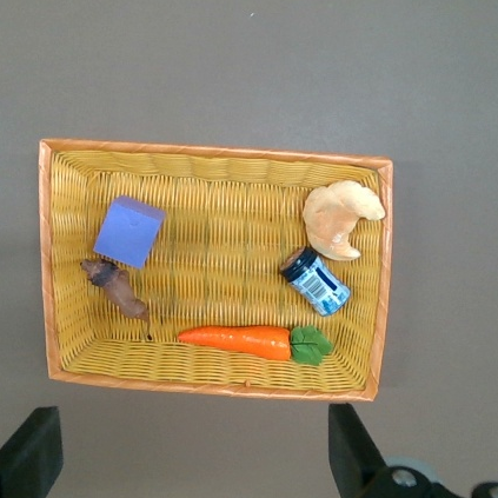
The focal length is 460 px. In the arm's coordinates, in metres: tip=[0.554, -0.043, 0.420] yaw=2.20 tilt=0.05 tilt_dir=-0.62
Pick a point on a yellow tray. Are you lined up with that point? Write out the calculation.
Yellow tray: pixel (224, 266)
Where the gripper would land: (230, 249)
Gap right in the picture ≈ -0.009 m
Gap up in the picture ≈ -0.022 m
Picture right, in the arm's axes = (cos(yaw), sin(yaw)) = (cos(2.20), sin(2.20)) = (-0.589, 0.808)
Picture up, in the arm's axes = (-sin(yaw), cos(yaw)) = (-0.808, -0.589)
Move = gap right · picture right + gap up · picture up = -0.009 · (-0.589, 0.808) + (-0.022) · (-0.808, -0.589) = (0.023, 0.006) m
New position = tip + move = (0.554, -0.043) + (0.023, 0.006) = (0.577, -0.037) m
Length of the move = √(0.023² + 0.006²) = 0.024 m
Lined up (within 0.02 m)? 0.024 ≥ 0.02, so no
